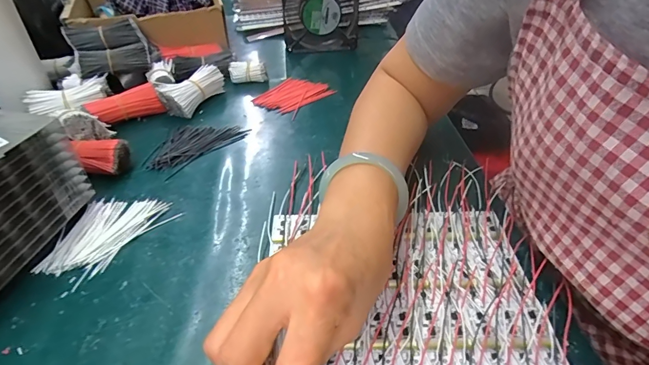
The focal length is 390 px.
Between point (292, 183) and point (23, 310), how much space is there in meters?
0.23

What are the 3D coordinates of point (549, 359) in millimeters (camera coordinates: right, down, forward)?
(142, 112, 247)

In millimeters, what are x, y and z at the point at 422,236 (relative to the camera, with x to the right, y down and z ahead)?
(82, 45, 327)

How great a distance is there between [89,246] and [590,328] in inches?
15.66

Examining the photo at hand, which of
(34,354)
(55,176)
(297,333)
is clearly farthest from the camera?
(55,176)

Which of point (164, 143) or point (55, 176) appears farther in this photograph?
point (164, 143)

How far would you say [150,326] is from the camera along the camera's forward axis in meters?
0.27

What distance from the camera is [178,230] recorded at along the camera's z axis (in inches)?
13.47

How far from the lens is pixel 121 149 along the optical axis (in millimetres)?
393

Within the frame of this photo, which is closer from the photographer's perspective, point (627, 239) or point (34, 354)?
point (627, 239)

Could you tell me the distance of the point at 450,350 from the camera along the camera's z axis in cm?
25.1

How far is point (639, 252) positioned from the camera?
0.20 meters

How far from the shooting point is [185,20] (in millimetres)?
569

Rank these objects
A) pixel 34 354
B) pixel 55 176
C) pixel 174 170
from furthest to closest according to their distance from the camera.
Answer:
pixel 174 170 > pixel 55 176 > pixel 34 354

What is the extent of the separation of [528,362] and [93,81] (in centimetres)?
54.5

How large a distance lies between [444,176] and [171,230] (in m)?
0.27

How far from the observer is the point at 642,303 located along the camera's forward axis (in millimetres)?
213

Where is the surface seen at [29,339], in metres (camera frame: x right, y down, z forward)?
(-0.198, 0.105, 0.262)

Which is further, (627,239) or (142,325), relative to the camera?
(142,325)

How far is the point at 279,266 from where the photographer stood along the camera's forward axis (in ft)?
0.66

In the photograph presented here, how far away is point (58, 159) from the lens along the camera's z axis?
325 mm

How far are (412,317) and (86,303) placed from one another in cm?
23.2

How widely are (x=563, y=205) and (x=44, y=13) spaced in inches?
27.03
